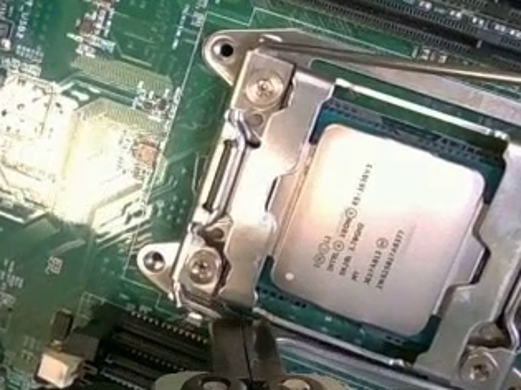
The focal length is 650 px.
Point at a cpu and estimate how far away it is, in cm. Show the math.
Location: (382, 225)
Edge pixels: (339, 315), (405, 144)
Size in pixels = √((405 - 339)² + (315 - 144)²) = 183 px
Real size ≈ 4.3 cm
Distance from the camera = focal length × real size / size in pixels = 650 × 4.3 / 183 = 15.3 cm
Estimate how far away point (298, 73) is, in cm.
14.7
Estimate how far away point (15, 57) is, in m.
0.17
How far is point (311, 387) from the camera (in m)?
0.11
